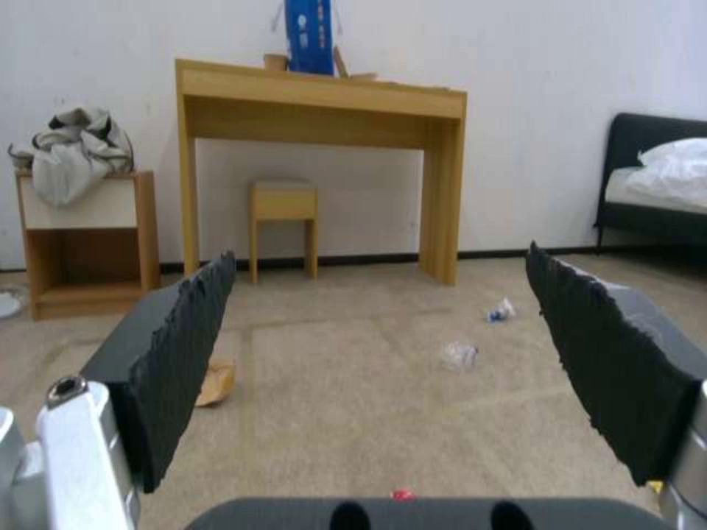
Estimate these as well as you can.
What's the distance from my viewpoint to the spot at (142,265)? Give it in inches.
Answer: 58.3 in.
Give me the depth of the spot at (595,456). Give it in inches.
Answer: 34.3 in.
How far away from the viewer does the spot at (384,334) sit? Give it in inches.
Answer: 56.3 in.
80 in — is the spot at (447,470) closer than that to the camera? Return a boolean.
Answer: True
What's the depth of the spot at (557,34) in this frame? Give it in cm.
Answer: 253.0 cm.
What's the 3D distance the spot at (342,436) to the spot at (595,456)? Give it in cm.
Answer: 62.1 cm.
